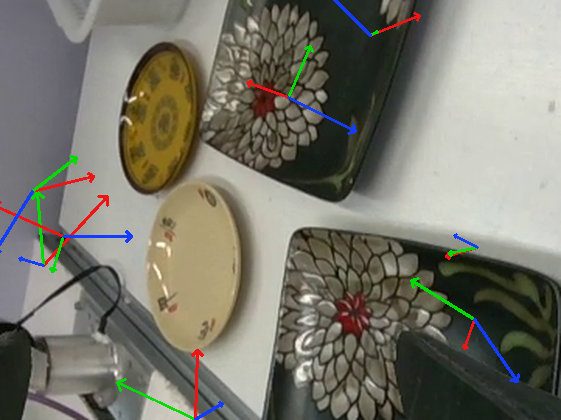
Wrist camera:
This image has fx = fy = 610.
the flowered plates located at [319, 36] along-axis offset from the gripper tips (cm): 31
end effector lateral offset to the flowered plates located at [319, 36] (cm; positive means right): 8
